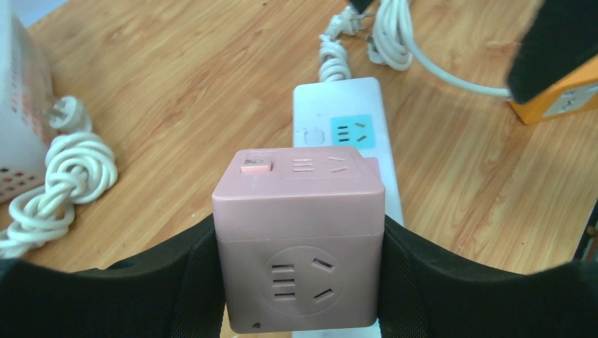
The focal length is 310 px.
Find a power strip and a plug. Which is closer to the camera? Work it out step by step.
Power strip: at (339, 116), depth ≈ 25.8 cm
Plug: at (297, 196), depth ≈ 9.6 cm
Comparison: 9.6 < 25.8
Closer to the camera: plug
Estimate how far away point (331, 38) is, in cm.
33.1
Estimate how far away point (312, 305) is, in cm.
10.9
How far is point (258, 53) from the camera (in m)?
0.356
